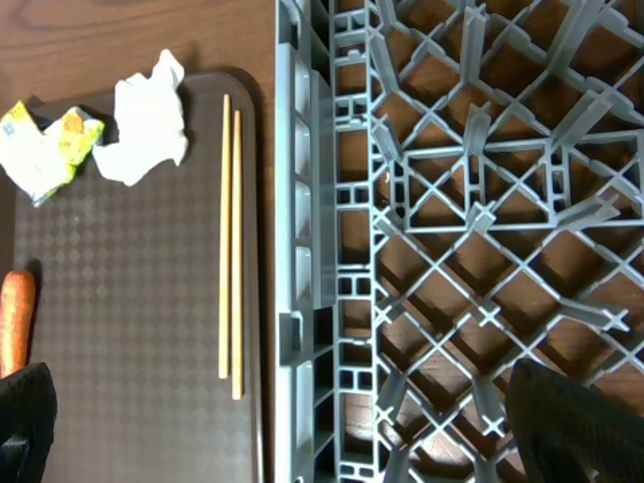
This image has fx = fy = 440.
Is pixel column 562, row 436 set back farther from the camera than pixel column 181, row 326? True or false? false
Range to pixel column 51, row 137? The depth is 0.403m.
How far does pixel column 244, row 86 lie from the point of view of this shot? About 0.369m from the camera.
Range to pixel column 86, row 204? About 0.406m from the camera.
